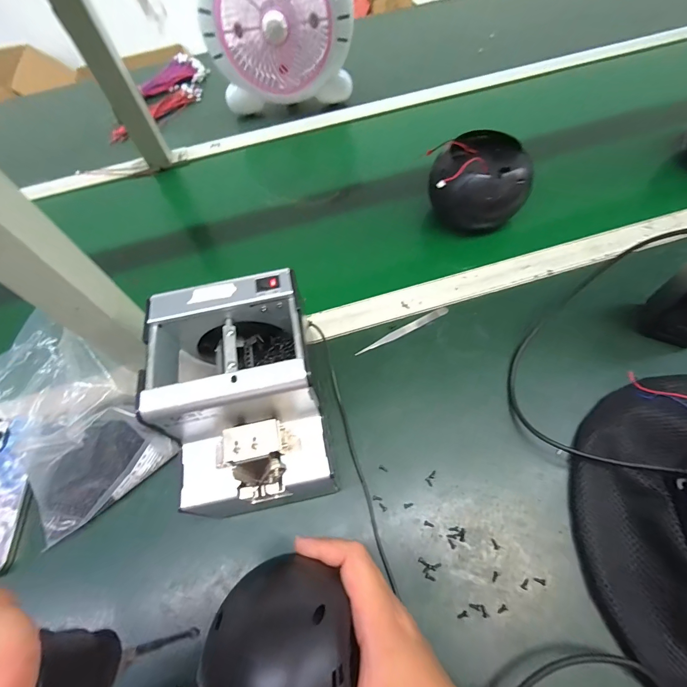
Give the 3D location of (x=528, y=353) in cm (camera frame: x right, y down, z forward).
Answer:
(21.1, 1.1, 40.8)

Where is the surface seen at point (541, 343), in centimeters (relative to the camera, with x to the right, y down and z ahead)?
(22.6, 0.0, 40.9)

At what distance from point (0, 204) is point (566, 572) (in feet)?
1.689

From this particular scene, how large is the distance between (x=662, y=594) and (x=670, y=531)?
48 mm

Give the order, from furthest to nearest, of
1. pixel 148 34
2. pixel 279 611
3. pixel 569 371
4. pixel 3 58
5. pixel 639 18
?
pixel 148 34, pixel 3 58, pixel 639 18, pixel 569 371, pixel 279 611

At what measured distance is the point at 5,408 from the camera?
40.3cm

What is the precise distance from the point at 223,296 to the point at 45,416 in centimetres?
26.5

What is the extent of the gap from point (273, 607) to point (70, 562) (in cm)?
25.5

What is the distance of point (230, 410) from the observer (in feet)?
1.005

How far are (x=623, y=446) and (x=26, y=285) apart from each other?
1.712 feet

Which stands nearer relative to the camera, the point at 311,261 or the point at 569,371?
the point at 569,371

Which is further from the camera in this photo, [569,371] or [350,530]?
[569,371]

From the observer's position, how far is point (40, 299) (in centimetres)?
28.3

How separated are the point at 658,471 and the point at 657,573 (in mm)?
82

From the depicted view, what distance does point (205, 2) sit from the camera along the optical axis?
0.573m

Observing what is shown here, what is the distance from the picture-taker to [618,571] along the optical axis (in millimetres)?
296

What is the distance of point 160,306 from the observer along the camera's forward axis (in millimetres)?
302

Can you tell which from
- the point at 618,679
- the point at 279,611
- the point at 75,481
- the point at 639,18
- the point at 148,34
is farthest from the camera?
the point at 148,34

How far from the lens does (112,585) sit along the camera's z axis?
1.146 feet

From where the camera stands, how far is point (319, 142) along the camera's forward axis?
0.730 metres

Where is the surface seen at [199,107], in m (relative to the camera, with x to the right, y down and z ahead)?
(-0.305, -0.500, 0.756)

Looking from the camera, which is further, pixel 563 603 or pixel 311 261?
pixel 311 261

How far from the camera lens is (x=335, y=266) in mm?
620
